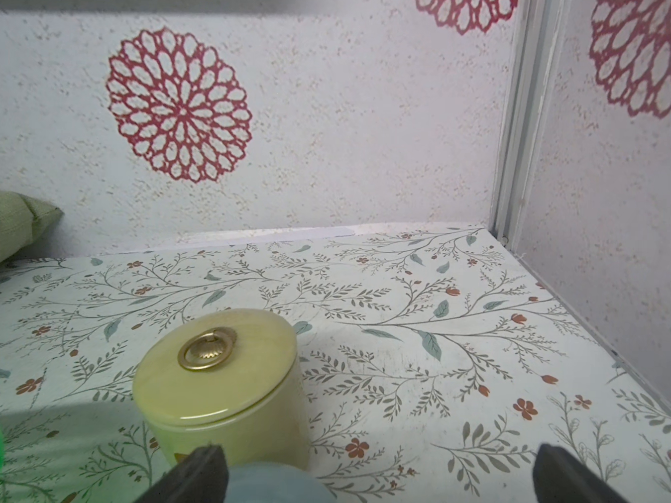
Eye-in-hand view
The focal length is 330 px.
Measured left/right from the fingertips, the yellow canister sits 8 centimetres left.
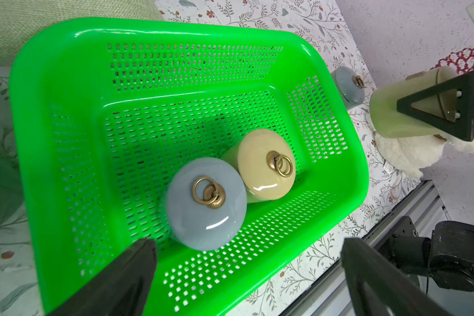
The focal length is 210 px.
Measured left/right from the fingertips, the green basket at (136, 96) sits 16 centimetres left.
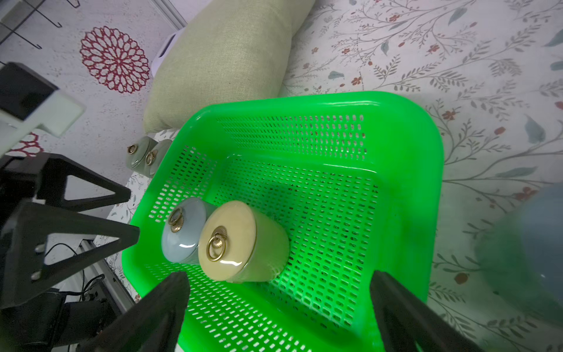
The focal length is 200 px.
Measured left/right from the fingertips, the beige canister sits 4 centimetres left.
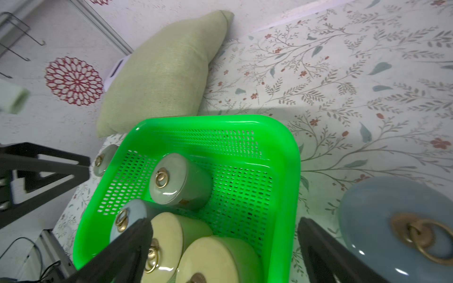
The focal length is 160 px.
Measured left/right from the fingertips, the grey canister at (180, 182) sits 7 centimetres left.
